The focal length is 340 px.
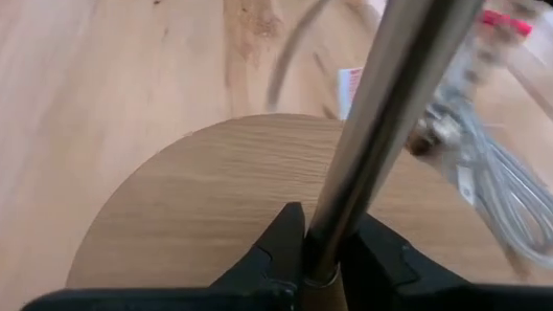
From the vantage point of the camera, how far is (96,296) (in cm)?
3.5

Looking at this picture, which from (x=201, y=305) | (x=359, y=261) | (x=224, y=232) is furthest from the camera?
(x=224, y=232)

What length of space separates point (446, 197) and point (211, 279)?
0.092 meters

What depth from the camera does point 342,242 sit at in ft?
0.277

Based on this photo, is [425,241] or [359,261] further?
[425,241]

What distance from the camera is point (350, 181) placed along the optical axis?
0.233 feet

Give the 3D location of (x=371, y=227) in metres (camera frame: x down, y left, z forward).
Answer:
(0.018, -0.024, 0.083)

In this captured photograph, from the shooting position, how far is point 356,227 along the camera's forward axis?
8.2cm

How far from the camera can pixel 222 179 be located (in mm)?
125

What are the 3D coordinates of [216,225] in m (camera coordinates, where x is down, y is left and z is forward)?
(0.023, 0.019, 0.112)

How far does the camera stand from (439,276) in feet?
0.195

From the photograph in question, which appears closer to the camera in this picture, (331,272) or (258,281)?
(258,281)

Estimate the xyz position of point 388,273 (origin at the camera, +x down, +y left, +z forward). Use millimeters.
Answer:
(22, -21, 63)

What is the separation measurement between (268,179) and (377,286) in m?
0.066

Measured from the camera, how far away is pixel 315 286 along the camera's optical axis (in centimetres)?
9.5

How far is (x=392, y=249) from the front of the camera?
0.232ft

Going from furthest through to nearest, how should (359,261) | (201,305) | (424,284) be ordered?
1. (359,261)
2. (424,284)
3. (201,305)

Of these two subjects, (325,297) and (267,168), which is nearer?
(325,297)

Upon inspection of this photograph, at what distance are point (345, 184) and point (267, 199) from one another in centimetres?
5.2

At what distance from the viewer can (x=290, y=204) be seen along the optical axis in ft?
0.333

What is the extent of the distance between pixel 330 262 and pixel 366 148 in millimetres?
37

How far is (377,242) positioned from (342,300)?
0.029 m

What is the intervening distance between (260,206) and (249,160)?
22 millimetres
